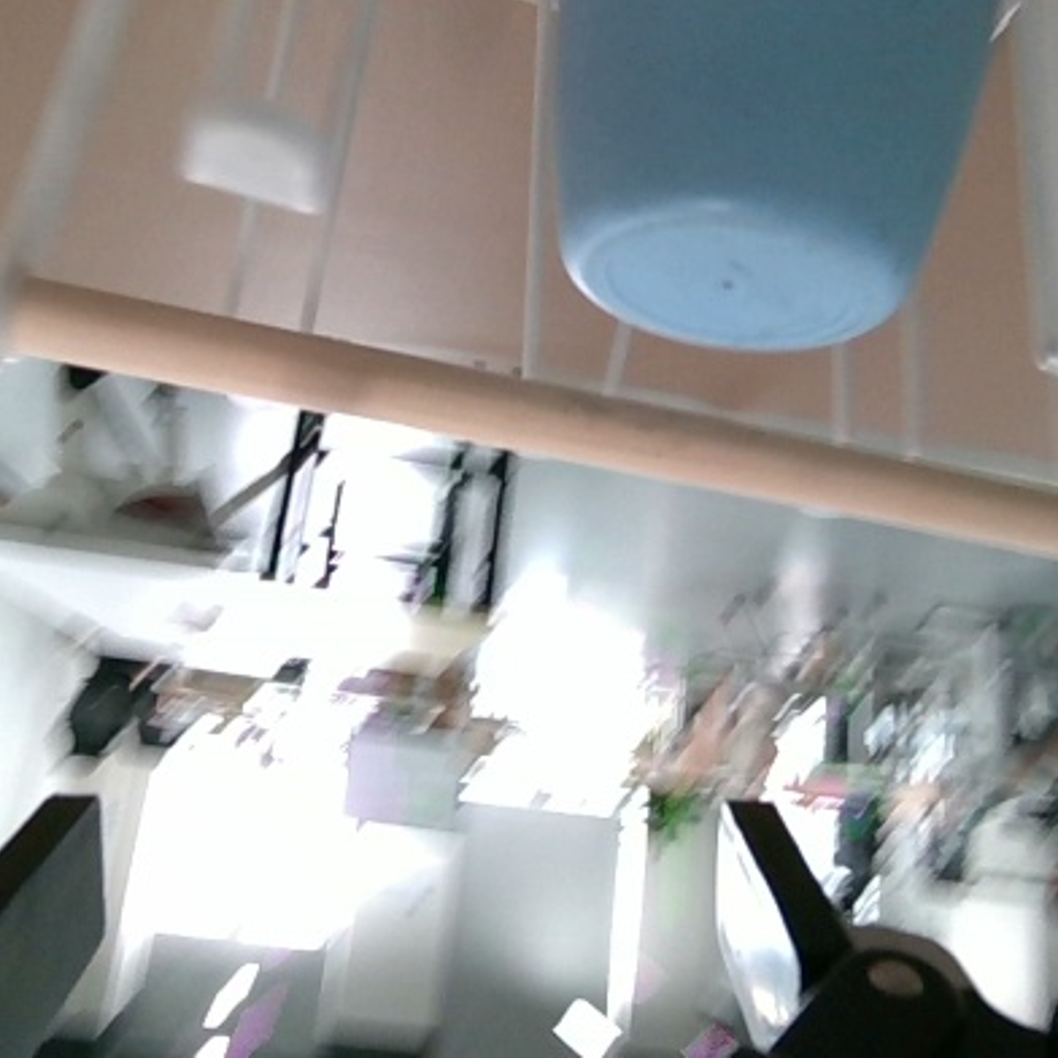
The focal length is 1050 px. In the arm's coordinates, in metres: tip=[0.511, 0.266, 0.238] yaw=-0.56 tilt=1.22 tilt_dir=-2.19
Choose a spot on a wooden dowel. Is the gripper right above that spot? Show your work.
Wooden dowel: pixel (530, 411)
Where the gripper would land: above the picture
Gap right in the picture ≈ 0.010 m
Gap up in the picture ≈ -0.008 m
Picture right, in the arm's axes = (cos(yaw), sin(yaw)) = (cos(-0.56), sin(-0.56)) = (0.847, -0.531)
Picture up, in the arm's axes = (-sin(yaw), cos(yaw)) = (0.531, 0.847)
Move = gap right * picture right + gap up * picture up = 0.010 * (0.847, -0.531) + (-0.008) * (0.531, 0.847) = (0.004, -0.012) m
Target = tip + move = (0.511, 0.266) + (0.004, -0.012) = (0.515, 0.254) m
Distance to move = sqrt(0.004^2 + (-0.012)^2) = 0.013 m
Lined up (within 0.02 m)? 0.013 < 0.02, so yes
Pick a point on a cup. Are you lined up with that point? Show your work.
Cup: pixel (792, 47)
Where the gripper would land: above the picture
Gap right in the picture ≈ 0.044 m
Gap up in the picture ≈ 0.031 m, after correcting for the viewing angle (in raw pixels, the point is below the landing spot)
Picture right, in the arm's axes = (cos(yaw), sin(yaw)) = (cos(-0.56), sin(-0.56)) = (0.847, -0.531)
Picture up, in the arm's axes = (-sin(yaw), cos(yaw)) = (0.531, 0.847)
Move = gap right * picture right + gap up * picture up = 0.044 * (0.847, -0.531) + 0.031 * (0.531, 0.847) = (0.054, 0.003) m
Target = tip + move = (0.511, 0.266) + (0.054, 0.003) = (0.565, 0.269) m
Distance to move = sqrt(0.054^2 + 0.003^2) = 0.054 m
Lined up (within 0.02 m)? 0.054 >= 0.02, so no
